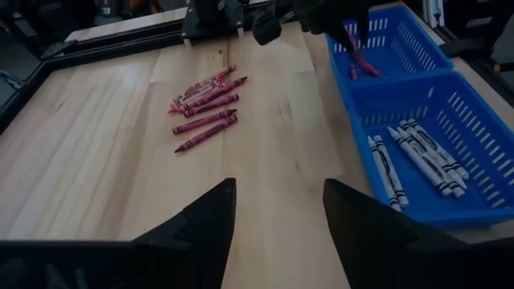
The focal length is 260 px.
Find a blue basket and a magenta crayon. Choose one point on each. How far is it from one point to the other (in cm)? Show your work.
Blue basket: at (436, 99), depth ≈ 27.5 cm
Magenta crayon: at (229, 120), depth ≈ 34.6 cm
Gap in the image plane ≈ 22.9 cm
Depth gap = 34.6 - 27.5 = 7.1 cm
Straight-line distance = √(gap in the image plane² + depth gap²) = √(22.9² + 7.1²) = 24.0 cm
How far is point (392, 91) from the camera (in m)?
0.27
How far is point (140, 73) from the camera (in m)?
0.47
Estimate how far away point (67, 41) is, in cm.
59.4
